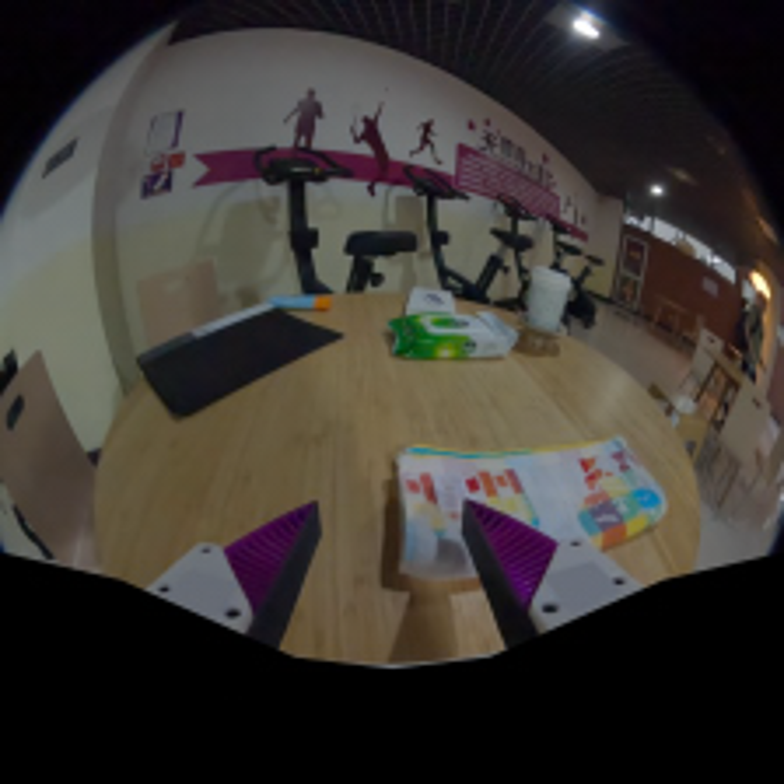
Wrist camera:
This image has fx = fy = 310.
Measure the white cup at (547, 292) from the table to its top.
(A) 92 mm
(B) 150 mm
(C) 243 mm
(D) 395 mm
(B)

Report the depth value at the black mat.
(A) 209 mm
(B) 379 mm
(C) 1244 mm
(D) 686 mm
(B)

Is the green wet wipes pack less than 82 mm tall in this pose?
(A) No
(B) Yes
(B)

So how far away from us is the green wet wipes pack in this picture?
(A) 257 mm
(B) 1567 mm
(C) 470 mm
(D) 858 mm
(C)

